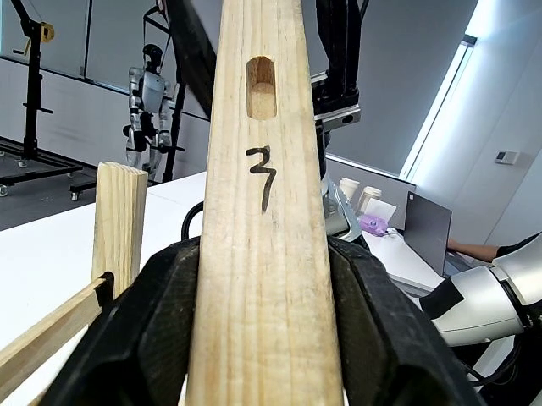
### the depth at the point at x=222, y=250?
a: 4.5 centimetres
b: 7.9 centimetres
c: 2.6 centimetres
b

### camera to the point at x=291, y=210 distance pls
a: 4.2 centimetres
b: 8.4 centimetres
b

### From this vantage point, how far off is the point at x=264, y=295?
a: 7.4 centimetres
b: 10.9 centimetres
a

